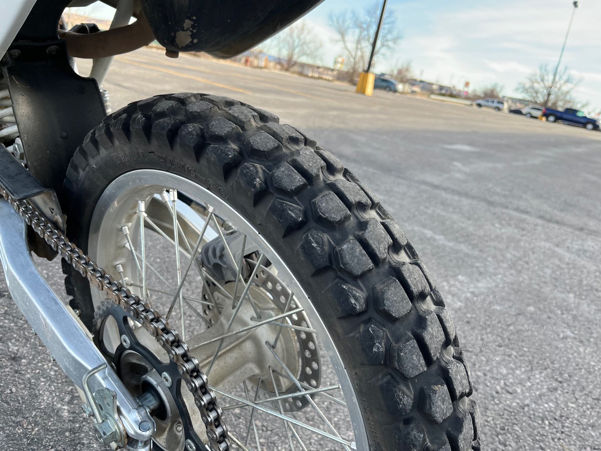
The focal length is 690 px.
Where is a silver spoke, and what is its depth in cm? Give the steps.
Position in the image: (177, 258)
Edge pixels: (172, 189), (184, 341)
Size in pixels = √((184 - 172)² + (341 - 189)²) = 152 px
Actual size ≈ 17.2 cm
Distance = focal length × actual size / size in pixels = 690 × 17.2 / 152 = 78.1 cm
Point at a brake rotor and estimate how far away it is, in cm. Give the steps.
Position in the image: (295, 320)
Edge pixels: (246, 260), (316, 387)
Size in pixels = √((316 - 246)² + (387 - 260)²) = 145 px
Actual size ≈ 16.8 cm
Distance = focal length × actual size / size in pixels = 690 × 16.8 / 145 = 79.9 cm
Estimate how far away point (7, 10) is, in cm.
71.1
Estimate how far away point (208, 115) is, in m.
0.73
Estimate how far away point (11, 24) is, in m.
0.71
